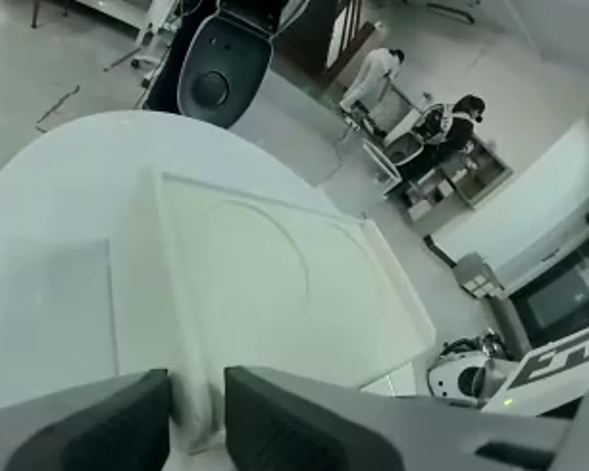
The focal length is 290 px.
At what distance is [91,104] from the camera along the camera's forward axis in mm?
1215

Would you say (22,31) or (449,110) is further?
(449,110)

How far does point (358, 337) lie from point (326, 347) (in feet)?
0.124

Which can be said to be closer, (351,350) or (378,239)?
(351,350)

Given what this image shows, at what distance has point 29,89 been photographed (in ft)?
3.173

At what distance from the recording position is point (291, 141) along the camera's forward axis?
9.394 ft

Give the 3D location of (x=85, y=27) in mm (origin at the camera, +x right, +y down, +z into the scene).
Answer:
(-1566, -1762, 1639)

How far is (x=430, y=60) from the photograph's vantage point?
4.793m

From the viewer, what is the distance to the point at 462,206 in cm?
359.6

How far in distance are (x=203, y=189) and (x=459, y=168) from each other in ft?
13.491

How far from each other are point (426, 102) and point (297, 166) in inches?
137.59

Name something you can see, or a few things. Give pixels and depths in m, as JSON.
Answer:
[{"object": "box", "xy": [287, 281], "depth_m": 0.180}]

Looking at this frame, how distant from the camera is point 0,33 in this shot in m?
0.990

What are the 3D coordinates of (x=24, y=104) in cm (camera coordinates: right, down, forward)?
(-122.6, -65.0, 90.2)

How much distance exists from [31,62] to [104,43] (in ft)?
2.620

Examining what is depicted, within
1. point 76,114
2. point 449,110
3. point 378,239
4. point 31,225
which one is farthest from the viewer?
point 449,110

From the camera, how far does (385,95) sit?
4.767m

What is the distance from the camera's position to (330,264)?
0.743 ft
